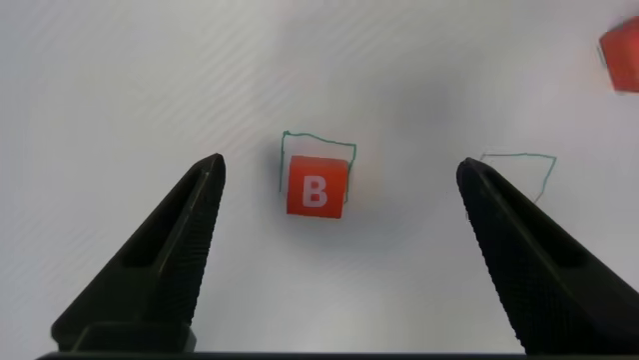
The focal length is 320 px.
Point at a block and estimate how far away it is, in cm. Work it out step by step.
Position in the image: (318, 174)
Endpoints: (314, 216), (320, 158)
Span in the image = sqrt((320 - 314)^2 + (216 - 158)^2) = 58 px
Physical span: about 3.1 cm
Distance = focal length * physical span / span in the image = 320 * 3.1 / 58 = 17.1 cm
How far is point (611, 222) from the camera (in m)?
0.19
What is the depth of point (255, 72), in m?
0.16
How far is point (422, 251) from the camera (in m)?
0.20
